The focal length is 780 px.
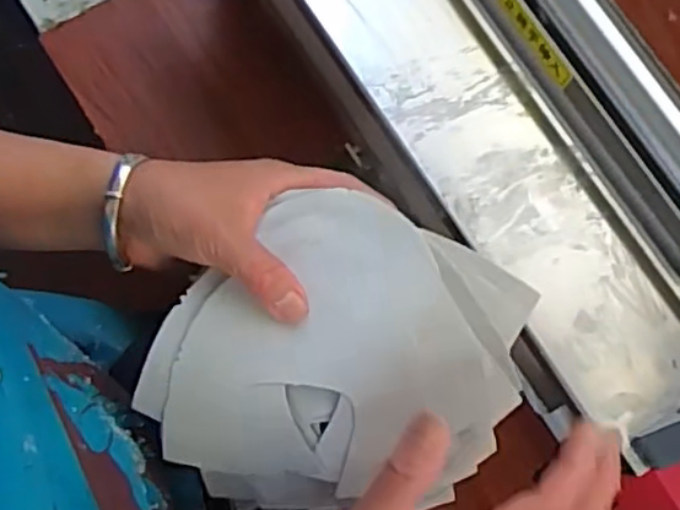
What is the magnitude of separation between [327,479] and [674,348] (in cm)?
22.7

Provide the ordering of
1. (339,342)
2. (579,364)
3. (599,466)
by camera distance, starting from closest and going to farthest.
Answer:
(599,466) < (339,342) < (579,364)

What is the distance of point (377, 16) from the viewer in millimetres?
515

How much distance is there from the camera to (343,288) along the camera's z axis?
379 millimetres

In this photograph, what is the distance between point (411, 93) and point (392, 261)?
16.4 cm

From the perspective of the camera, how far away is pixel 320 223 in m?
0.389

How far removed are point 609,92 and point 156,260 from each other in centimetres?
29.2

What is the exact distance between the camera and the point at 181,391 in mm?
392

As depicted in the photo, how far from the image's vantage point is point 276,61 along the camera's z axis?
2.291 ft

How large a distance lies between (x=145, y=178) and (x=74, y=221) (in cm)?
5.0

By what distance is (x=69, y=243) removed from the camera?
416 mm

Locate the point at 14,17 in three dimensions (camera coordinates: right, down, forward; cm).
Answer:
(-62.9, -45.8, 148.8)

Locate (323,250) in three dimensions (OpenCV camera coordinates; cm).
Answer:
(-0.8, -0.2, 38.5)

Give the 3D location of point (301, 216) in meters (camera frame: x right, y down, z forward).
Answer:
(-0.020, -0.020, 0.393)

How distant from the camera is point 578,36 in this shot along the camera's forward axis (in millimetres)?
495

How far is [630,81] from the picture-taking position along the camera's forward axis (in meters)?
0.487

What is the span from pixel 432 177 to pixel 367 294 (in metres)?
0.138

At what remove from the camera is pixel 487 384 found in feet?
1.290

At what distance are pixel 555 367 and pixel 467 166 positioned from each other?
0.134m

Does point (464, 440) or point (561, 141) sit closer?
point (464, 440)

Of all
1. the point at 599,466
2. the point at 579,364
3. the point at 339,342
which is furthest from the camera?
the point at 579,364

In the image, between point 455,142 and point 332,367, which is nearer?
point 332,367

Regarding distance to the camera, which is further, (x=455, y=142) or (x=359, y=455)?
(x=455, y=142)
